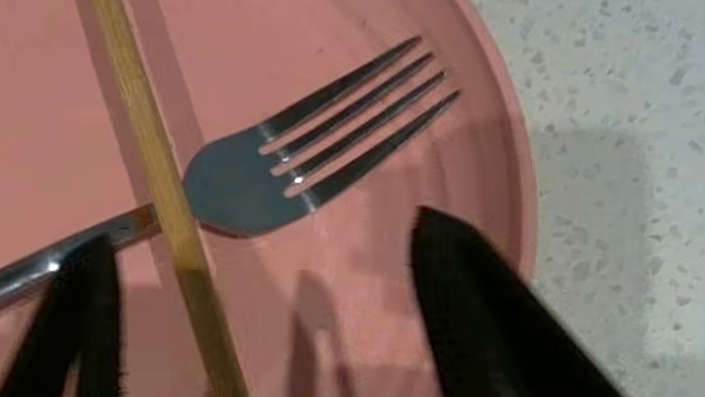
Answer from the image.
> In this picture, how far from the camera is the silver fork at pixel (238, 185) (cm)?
19.6 cm
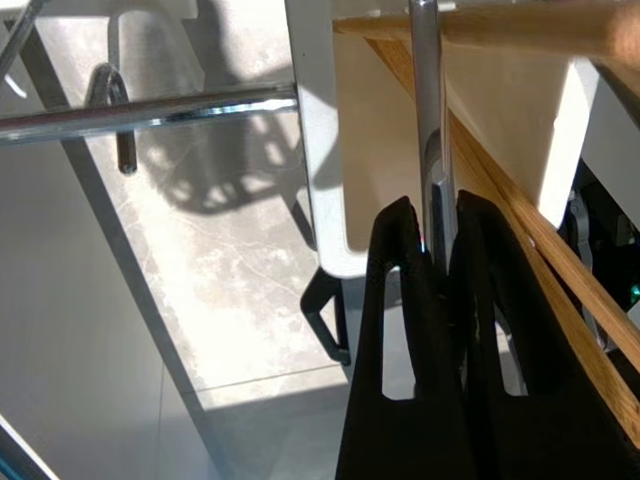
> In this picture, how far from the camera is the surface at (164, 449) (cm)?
91.2 cm
